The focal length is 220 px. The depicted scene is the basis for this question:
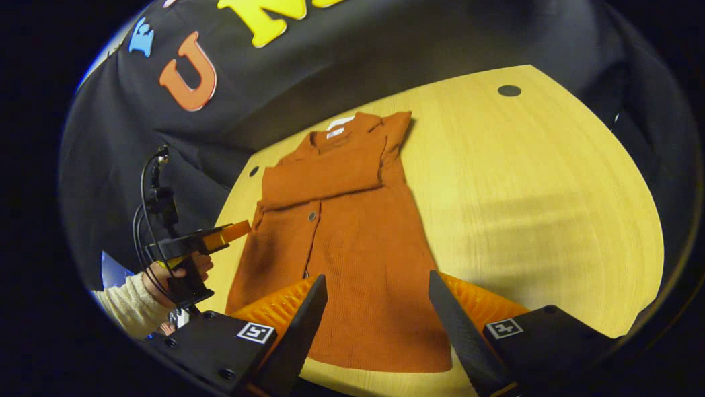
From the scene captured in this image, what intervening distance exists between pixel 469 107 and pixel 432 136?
129 mm

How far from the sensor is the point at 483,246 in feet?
0.714

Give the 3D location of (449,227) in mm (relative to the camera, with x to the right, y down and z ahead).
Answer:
(125, 45, 260)

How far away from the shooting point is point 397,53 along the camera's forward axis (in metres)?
0.432

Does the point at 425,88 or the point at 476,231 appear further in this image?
the point at 425,88

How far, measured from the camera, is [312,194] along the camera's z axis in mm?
424

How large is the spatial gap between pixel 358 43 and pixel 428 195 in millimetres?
458

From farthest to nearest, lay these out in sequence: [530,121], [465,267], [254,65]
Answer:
1. [254,65]
2. [530,121]
3. [465,267]

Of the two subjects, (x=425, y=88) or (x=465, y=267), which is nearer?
(x=465, y=267)

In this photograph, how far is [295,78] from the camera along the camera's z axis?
1.702 ft

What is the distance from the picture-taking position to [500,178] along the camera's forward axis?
254 millimetres

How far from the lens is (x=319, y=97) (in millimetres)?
589

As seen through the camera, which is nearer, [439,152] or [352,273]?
[352,273]

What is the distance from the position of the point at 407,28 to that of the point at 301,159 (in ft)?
1.603

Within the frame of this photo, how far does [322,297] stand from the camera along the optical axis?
0.439 feet

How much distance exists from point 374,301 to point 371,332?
0.159 feet

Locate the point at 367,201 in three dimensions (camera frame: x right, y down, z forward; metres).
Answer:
(0.025, 0.006, 0.354)

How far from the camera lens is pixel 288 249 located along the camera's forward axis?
381 mm

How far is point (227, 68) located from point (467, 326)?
77.5cm

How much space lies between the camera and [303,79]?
0.522 meters

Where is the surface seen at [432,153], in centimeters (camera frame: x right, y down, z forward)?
(14.3, -9.2, 35.9)

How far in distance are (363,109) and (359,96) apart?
0.157 feet

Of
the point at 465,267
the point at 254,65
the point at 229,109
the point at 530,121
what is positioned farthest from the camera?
the point at 229,109
